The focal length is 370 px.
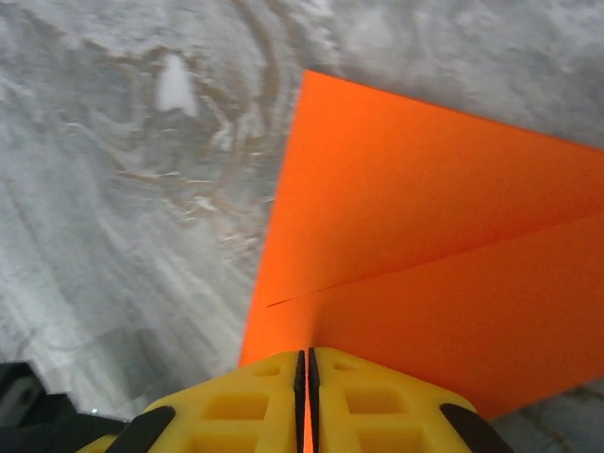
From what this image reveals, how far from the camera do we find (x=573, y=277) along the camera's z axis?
5.7cm

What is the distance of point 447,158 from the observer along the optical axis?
0.065 meters

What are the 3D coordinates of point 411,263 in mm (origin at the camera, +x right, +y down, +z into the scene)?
(21, 7, 73)

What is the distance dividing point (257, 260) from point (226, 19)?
0.065 meters

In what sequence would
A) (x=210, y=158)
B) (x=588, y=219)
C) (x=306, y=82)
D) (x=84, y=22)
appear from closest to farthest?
(x=588, y=219) < (x=306, y=82) < (x=210, y=158) < (x=84, y=22)

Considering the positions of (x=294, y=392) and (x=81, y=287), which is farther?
(x=81, y=287)

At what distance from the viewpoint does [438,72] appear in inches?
2.57

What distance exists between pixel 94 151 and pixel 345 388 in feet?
0.487

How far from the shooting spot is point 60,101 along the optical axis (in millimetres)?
174

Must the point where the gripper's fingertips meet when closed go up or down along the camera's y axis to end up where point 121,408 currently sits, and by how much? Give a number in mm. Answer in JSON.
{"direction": "down", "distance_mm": 61}

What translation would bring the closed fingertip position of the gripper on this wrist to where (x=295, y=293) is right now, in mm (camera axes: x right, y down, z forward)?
(-3, -18, 1)

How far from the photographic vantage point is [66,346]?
238 millimetres

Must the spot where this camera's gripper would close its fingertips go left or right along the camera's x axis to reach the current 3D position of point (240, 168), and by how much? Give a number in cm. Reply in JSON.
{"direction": "left", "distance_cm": 1.9}

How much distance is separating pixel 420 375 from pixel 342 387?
0.018 meters

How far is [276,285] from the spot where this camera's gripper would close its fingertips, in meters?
0.022

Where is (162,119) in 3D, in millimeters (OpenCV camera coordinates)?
(-47, -36, 122)

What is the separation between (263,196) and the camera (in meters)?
0.099

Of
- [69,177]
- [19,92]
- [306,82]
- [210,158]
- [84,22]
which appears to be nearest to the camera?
[306,82]

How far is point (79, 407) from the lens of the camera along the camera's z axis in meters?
0.243

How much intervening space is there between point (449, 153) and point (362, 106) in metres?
0.020

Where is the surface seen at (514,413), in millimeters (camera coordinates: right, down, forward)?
(39, 34, 67)

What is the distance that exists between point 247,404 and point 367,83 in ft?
0.222

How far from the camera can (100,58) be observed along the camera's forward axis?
142mm

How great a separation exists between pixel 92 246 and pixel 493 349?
0.179 meters

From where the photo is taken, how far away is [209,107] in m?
0.106

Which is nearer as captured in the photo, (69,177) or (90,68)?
(90,68)

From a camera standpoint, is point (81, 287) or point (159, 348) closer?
point (159, 348)
